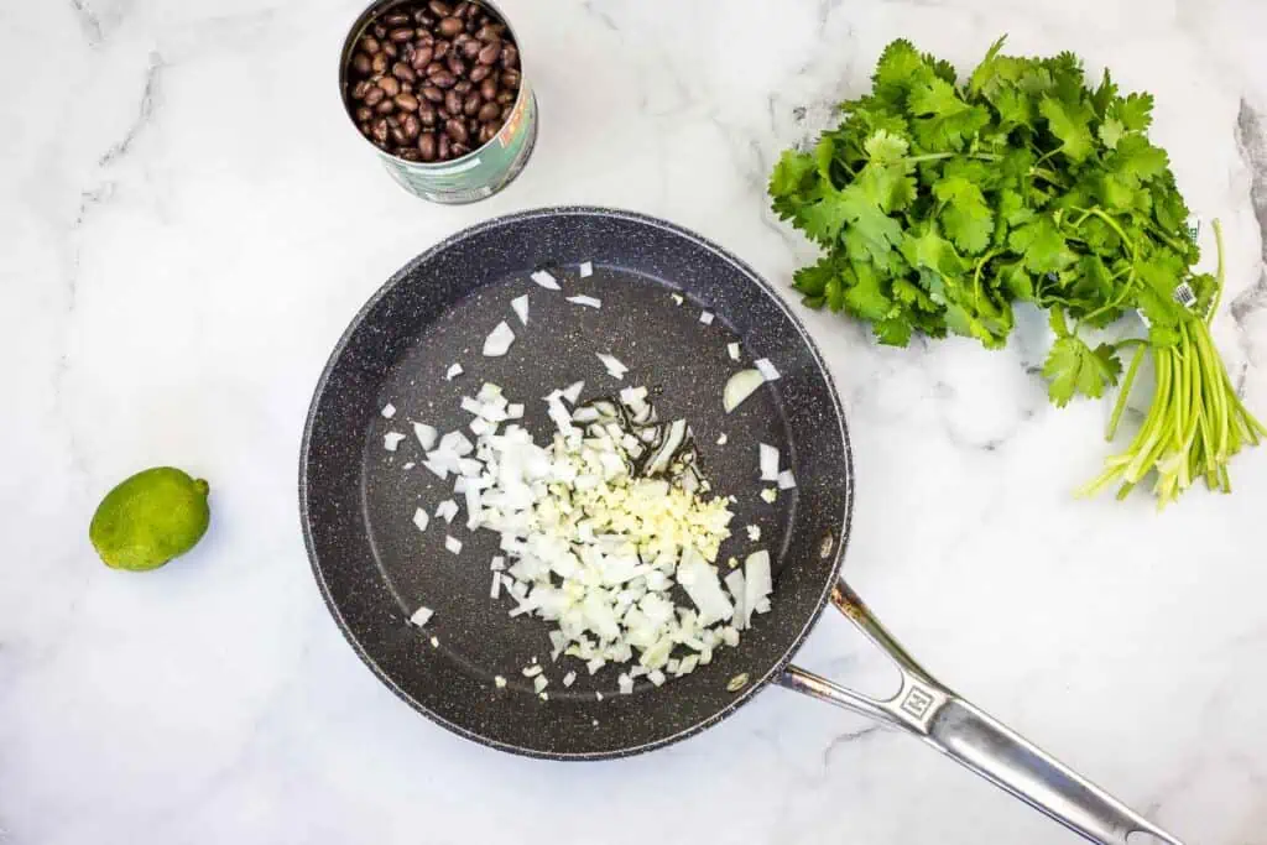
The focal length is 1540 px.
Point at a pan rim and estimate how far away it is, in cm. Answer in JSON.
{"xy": [397, 281], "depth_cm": 72.3}
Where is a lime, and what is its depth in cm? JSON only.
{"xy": [150, 519], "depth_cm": 71.3}
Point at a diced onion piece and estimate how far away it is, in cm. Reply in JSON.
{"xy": [755, 582], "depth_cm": 74.5}
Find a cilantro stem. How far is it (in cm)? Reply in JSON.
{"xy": [1125, 391], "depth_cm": 75.1}
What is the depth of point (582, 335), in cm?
76.1
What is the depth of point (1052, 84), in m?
0.720
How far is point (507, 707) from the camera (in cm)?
74.5
